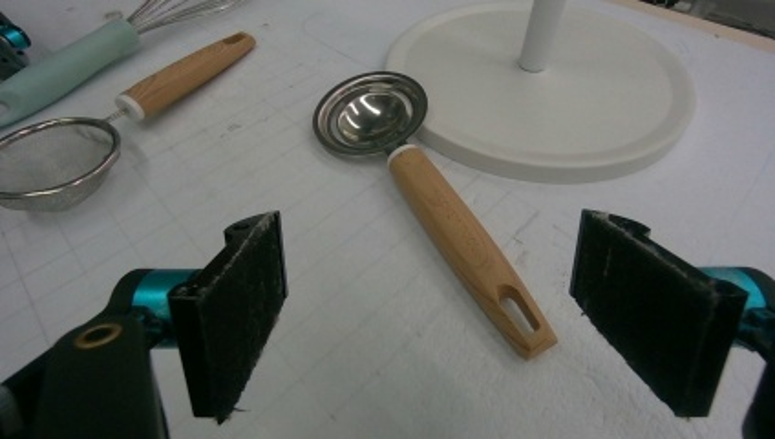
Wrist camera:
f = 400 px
An instruction says 'move ___ from the pale mint-green cylindrical utensil handle at column 44, row 81 to reach the metal measuring scoop at column 370, row 112' in the camera's view. Which word would make it wrong, left or right?
Answer: left
Counting objects from the left edge of the photo, would the metal measuring scoop at column 370, row 112 be counted before the pale mint-green cylindrical utensil handle at column 44, row 81?
Answer: no
In a depth image where larger numbers mean farther from the camera, which would have the smaller value, the wooden handle at column 461, row 238 or the pale mint-green cylindrical utensil handle at column 44, row 81?
Answer: the wooden handle
After rotating the image 180 degrees, would the wooden handle at column 461, row 238 be shown lower than the pale mint-green cylindrical utensil handle at column 44, row 81?
Answer: no
With a gradient filter shading the lower part of the frame, which of the pale mint-green cylindrical utensil handle at column 44, row 81 or the wooden handle at column 461, row 238 receives heavier shading?
Answer: the wooden handle
